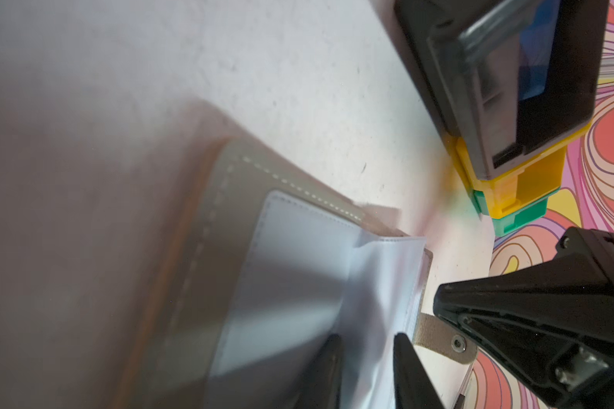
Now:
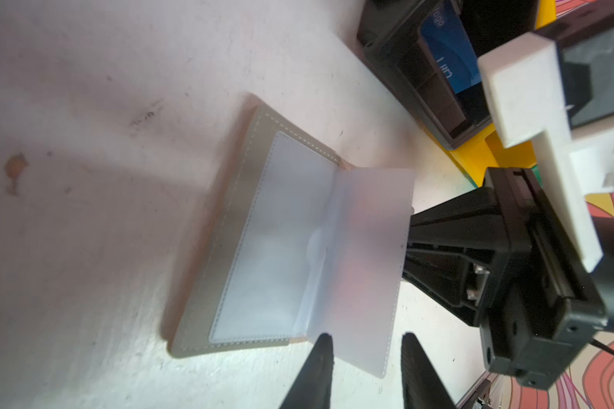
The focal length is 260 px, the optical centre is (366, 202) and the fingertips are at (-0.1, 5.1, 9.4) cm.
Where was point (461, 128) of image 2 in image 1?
[506, 156]
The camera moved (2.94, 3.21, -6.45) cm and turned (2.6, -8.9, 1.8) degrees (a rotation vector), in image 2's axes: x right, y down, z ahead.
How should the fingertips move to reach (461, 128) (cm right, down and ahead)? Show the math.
In image 1: (506, 156)
Lens distortion: small
With the camera's turn undone = (506, 156) rotated by (-2.6, 8.9, -1.8) degrees = (560, 159)
Disparity in x = 560 - 461 = 99 px
Pixels from centre = 560 - 366 = 194 px
Depth = (focal length × move right - pixels from centre × move ahead) / disparity = (260 × 2.94 - 194 × (-6.45)) / 99 = (764.4 - (-1251.3)) / 99 = 2015.7 / 99 = 20.4 cm
Right of the camera ≈ 7.4 cm
Down from the camera ≈ -5.4 cm
From the fingertips = (right, down, depth) - fingertips = (7.4, -5.4, 20.4) - (-0.1, 5.1, 9.4) = (7.5, -10.5, 11.0) cm
If I closed now, would that point be between the fingertips? no
